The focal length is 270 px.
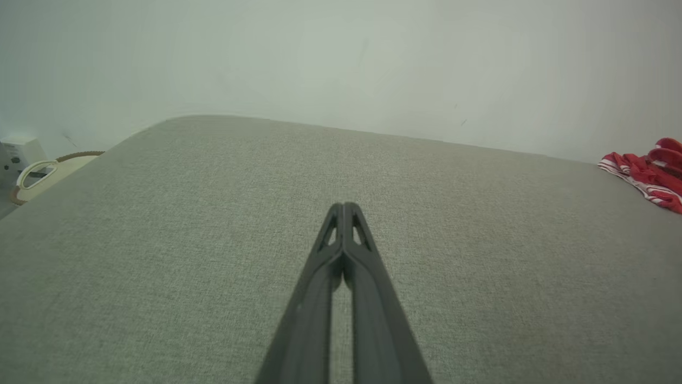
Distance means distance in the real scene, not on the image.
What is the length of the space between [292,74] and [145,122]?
0.374 meters

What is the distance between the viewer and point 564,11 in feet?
1.604

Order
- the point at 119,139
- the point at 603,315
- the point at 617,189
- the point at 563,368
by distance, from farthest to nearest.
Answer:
the point at 119,139 → the point at 617,189 → the point at 603,315 → the point at 563,368

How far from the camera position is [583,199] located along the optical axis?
335 mm

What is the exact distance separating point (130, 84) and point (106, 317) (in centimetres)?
60.8

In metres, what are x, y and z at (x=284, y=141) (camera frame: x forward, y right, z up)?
(0.368, -0.079, 0.071)

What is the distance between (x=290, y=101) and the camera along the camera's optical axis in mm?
584

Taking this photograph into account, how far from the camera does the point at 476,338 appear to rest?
0.175 meters

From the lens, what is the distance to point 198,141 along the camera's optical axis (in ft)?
1.137

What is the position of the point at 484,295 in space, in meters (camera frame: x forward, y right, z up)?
(0.200, 0.108, -0.079)

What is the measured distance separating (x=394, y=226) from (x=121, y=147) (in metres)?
0.369

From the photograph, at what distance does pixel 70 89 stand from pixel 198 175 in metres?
0.594

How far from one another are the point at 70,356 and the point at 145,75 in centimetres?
60.5

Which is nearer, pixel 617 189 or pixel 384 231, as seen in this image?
pixel 384 231

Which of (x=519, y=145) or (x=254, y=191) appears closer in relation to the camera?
(x=254, y=191)

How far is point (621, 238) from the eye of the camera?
273mm

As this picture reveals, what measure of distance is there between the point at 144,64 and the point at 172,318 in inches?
24.01

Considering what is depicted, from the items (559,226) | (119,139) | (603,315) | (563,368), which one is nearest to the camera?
(563,368)

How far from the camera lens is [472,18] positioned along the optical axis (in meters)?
0.501

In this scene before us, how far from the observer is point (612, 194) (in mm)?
365

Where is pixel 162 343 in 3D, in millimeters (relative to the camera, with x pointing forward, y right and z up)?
(151, -105, -89)

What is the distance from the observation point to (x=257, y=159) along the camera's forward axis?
0.316 m

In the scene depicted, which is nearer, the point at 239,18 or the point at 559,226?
the point at 559,226
